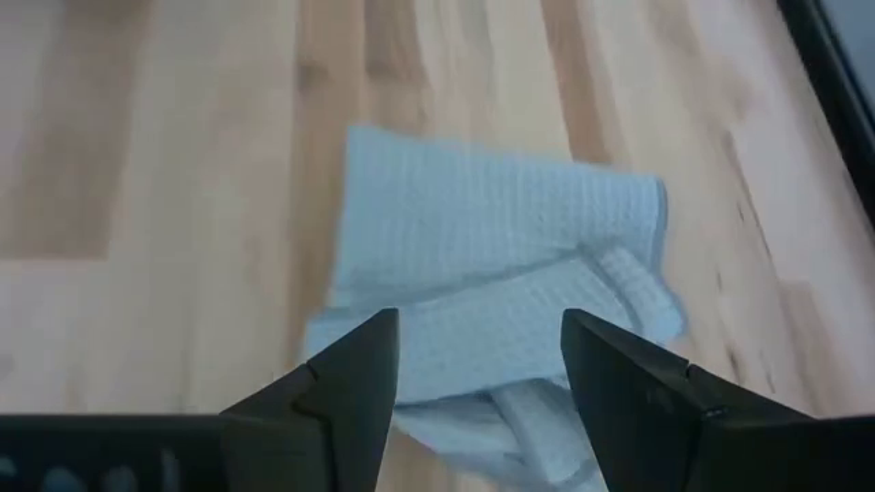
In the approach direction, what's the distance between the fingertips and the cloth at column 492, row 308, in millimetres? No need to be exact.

111mm

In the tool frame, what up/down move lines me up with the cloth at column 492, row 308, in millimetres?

55mm down

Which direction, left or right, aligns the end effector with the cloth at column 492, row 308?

right

